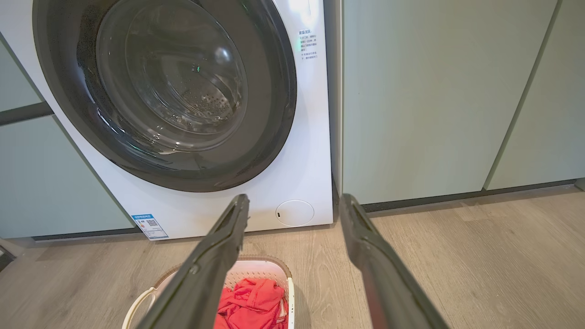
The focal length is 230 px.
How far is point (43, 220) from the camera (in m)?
0.694
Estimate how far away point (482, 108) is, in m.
0.514
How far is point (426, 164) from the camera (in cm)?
59.0
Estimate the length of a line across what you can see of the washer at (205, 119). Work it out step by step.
Real size: about 60.5 cm
Endpoints: (59, 119), (328, 119)
Apparent size = 328 - 59 = 269 px
